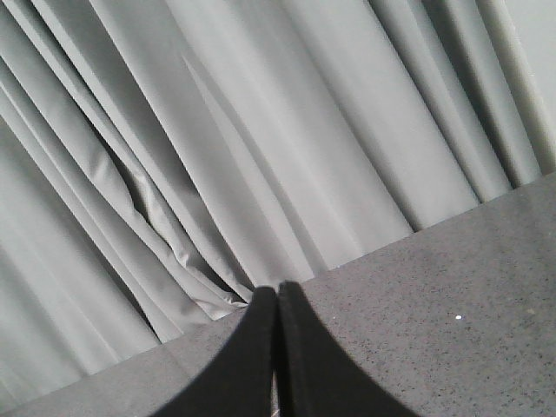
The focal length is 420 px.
Of the spot at (409, 205) and the spot at (235, 347), the lower depth value goes to the spot at (235, 347).
The depth of the spot at (311, 229) is 75.2 centimeters.
The distance of the spot at (409, 205) from the spot at (70, 393) is about 74.1 centimeters.
For the spot at (367, 280) versus the spot at (70, 393), the deeper object is the spot at (70, 393).
